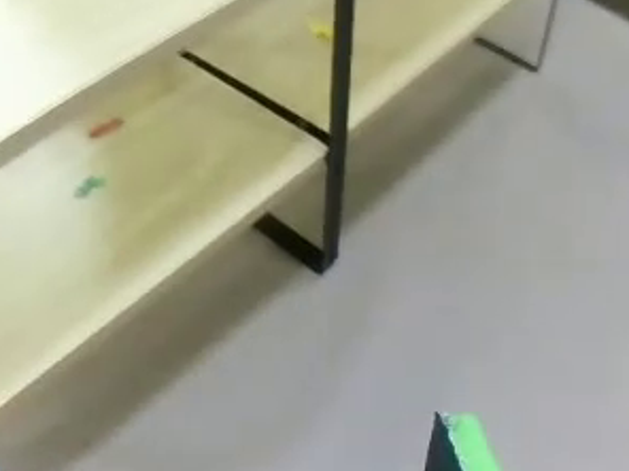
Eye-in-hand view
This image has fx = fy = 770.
### What is the distance between the camera and pixel (56,259) (cm)? Tell me briefly.
51.0 centimeters.

### How far off is pixel (502,338) from whoever took this picture (cm)? Tell me briefly.
Roughly 69.5 centimeters.

### Distance from camera: which is greater, pixel (149,325) or the shelves seen at (49,11)? Answer in a sentence.
That would be pixel (149,325).

### What's the distance to pixel (457,187) from the camera position (cm)? Answer in a sentence.
I'd estimate 81.7 centimeters.

### Distance from camera: which is greater, pixel (593,185) or pixel (428,54)? Answer in a sentence.
The farther one is pixel (593,185).

### What's the range from the camera to pixel (328,206) (cm)? Tell me briefly.
Roughly 67.3 centimeters from the viewpoint.

